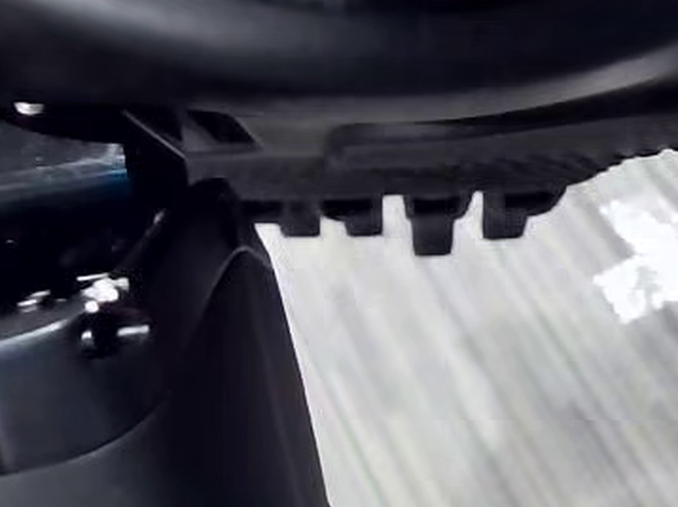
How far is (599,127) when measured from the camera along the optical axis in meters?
0.066

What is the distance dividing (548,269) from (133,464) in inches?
27.09

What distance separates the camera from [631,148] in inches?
2.86

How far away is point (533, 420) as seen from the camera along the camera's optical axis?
69.2 cm

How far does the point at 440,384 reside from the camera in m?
0.762

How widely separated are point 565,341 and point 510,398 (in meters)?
0.100

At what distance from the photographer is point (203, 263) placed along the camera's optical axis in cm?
6.3

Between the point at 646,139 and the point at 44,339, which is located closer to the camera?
the point at 44,339

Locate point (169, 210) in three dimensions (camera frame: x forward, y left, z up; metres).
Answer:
(0.063, 0.019, 0.005)

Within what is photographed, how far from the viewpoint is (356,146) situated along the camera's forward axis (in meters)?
0.068

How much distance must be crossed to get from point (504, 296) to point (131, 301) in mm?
702

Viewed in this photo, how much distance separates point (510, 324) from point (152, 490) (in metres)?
0.699

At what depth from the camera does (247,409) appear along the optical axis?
66mm

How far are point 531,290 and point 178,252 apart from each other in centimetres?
68.7

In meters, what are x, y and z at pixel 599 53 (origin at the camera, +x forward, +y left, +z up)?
(0.053, -0.024, 0.018)

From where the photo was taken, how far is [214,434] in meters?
0.060

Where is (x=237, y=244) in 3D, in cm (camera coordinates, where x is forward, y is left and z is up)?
(7.0, 1.2, 0.1)

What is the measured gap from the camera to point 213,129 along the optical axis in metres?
0.064

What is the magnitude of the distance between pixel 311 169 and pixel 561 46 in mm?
33
